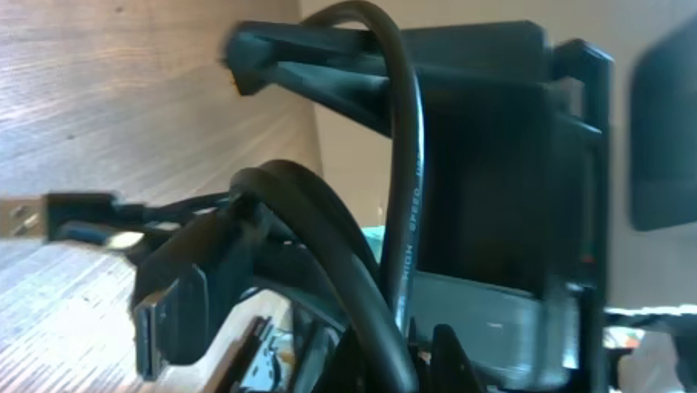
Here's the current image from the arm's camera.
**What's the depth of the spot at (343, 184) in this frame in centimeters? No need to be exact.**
101 cm

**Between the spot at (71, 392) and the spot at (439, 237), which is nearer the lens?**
the spot at (439, 237)

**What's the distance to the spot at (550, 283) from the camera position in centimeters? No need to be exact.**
12 cm

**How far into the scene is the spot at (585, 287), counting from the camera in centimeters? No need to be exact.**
12 cm

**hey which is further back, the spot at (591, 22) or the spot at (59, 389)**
the spot at (591, 22)

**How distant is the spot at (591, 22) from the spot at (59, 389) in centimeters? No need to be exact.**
88 cm

